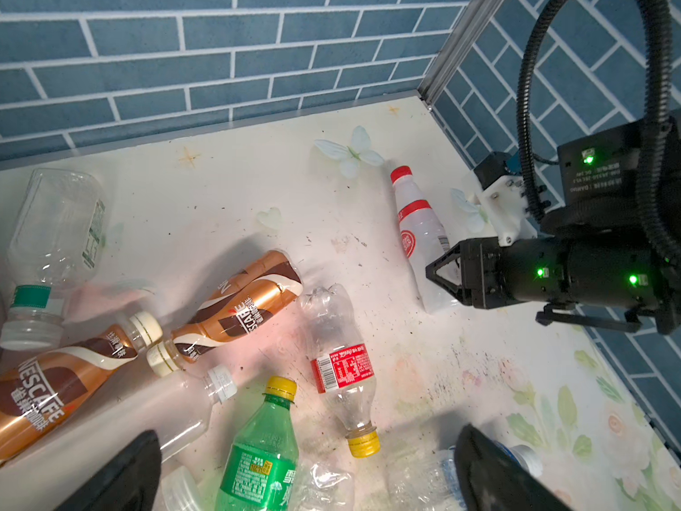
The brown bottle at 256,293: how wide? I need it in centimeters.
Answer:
4.7 cm
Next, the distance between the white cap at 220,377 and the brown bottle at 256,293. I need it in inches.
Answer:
3.2 in
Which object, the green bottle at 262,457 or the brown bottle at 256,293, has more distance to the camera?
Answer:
the brown bottle
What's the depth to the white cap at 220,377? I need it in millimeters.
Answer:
283 mm
